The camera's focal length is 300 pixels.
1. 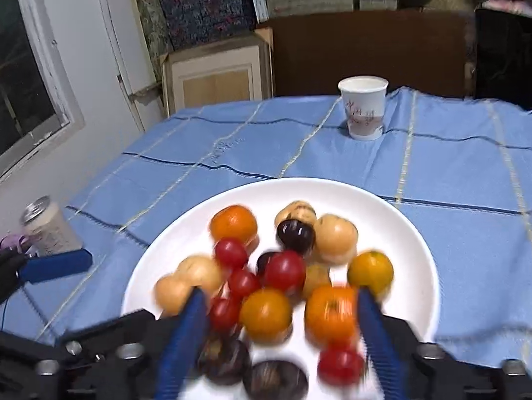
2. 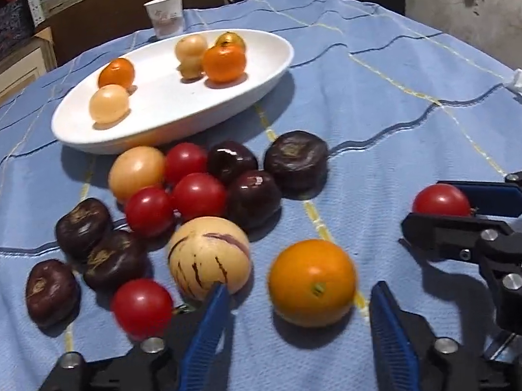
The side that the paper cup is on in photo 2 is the left.
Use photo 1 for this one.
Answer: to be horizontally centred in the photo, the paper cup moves left.
